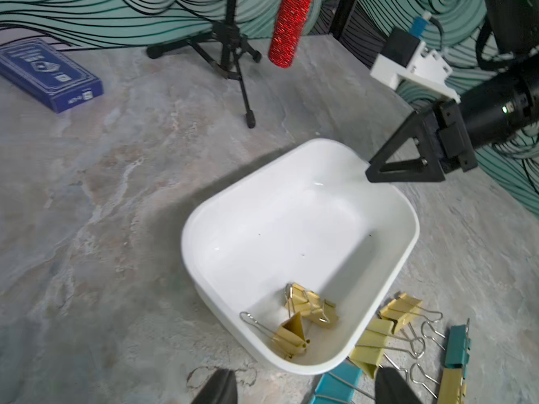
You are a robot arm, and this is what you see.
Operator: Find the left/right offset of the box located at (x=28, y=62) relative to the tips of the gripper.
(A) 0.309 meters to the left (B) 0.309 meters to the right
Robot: A
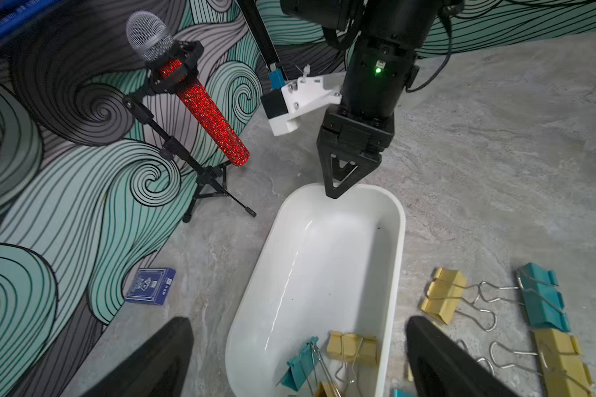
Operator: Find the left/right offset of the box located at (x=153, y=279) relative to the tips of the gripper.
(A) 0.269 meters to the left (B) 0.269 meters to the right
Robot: A
